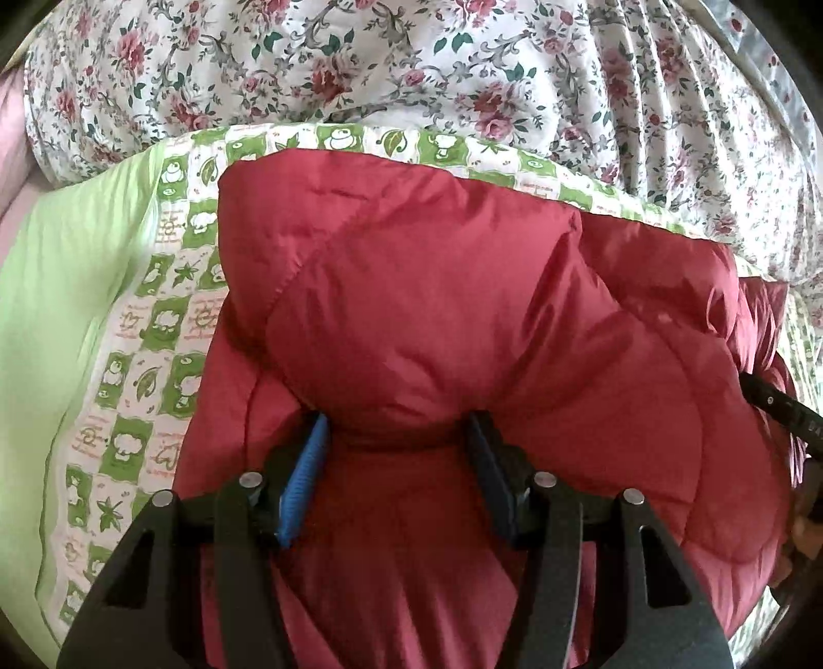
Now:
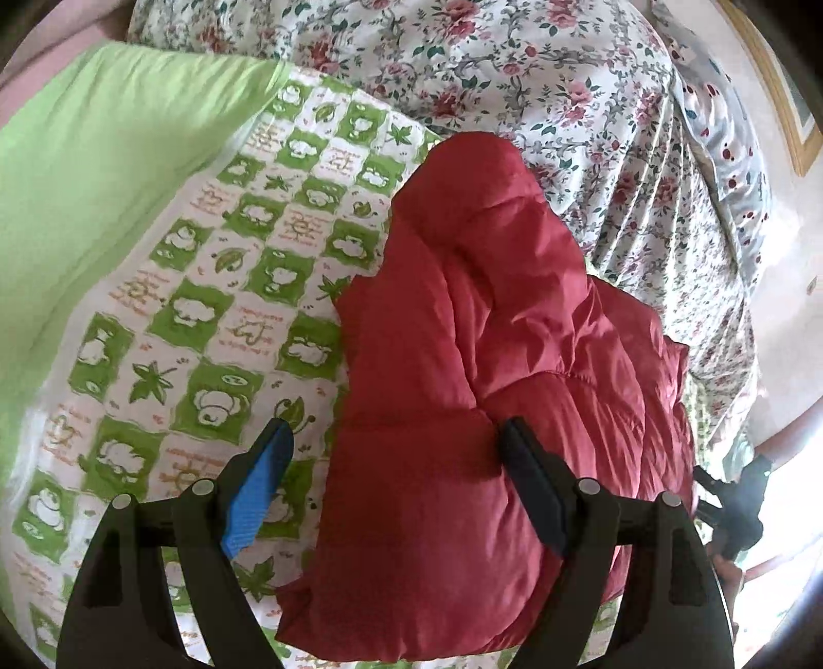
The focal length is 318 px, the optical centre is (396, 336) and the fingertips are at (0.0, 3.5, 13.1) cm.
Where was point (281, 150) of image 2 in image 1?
[185, 233]
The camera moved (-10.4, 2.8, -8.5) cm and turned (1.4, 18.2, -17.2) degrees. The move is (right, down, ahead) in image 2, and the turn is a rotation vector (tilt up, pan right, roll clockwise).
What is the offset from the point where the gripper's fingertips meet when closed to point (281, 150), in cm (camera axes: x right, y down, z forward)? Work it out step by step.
Same point in image 1: (185, 233)
Lens distortion: too large to triangulate
Estimated depth ~ 24.9 cm
Right of the camera ~ -10.9 cm
Down from the camera ~ -17.6 cm
Offset = (right, down, depth) - fingertips = (-10.9, -17.6, 24.9) - (0.0, 3.5, 13.1) = (-10.9, -21.1, 11.8) cm
If I closed now, would that point be between the fingertips? no
